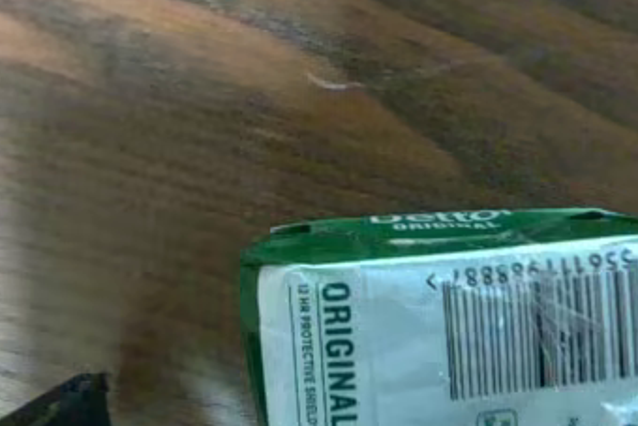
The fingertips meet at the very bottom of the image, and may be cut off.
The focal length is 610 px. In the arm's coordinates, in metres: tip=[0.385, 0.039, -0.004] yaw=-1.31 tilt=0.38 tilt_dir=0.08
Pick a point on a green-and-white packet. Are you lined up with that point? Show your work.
Green-and-white packet: at (464, 361)
Going straight down, the gripper lands at: (358, 406)
Gap right in the image ~ 0.010 m
Gap up in the image ~ 0.015 m
Image right, in the arm's axes = (cos(yaw), sin(yaw)) = (cos(-1.31), sin(-1.31)) = (0.258, -0.966)
Image up, in the arm's axes = (-sin(yaw), cos(yaw)) = (0.966, 0.258)
Move = gap right * image right + gap up * image up = 0.010 * (0.258, -0.966) + 0.015 * (0.966, 0.258) = (0.017, -0.006) m
Goal = tip + move = (0.385, 0.039) + (0.017, -0.006) = (0.402, 0.033) m
Distance to move = sqrt(0.017**2 + (-0.006)**2) = 0.018 m
Lined up (within 0.02 m)? 0.018 < 0.02, so yes
